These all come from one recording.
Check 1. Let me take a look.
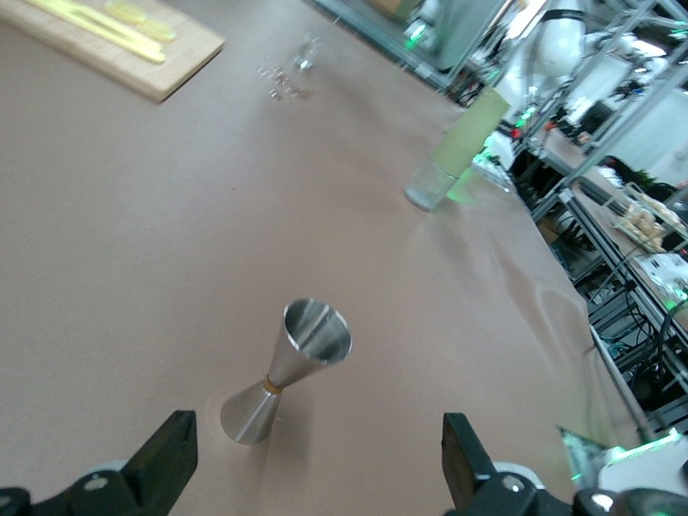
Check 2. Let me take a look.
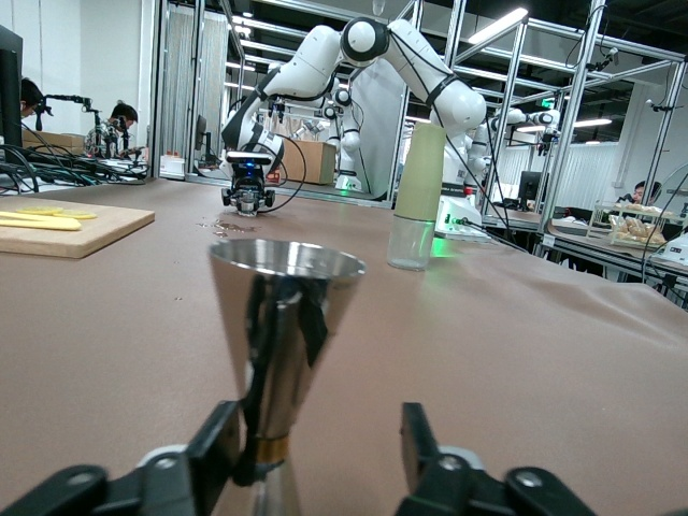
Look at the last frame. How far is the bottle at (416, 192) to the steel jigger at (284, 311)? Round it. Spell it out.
fifty-nine centimetres
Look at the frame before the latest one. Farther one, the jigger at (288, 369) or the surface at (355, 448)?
the surface at (355, 448)
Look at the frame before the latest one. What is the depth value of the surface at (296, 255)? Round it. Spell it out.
forty-nine centimetres
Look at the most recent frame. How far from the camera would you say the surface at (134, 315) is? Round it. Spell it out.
thirty-five centimetres
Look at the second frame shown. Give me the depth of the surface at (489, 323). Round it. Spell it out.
forty-seven centimetres
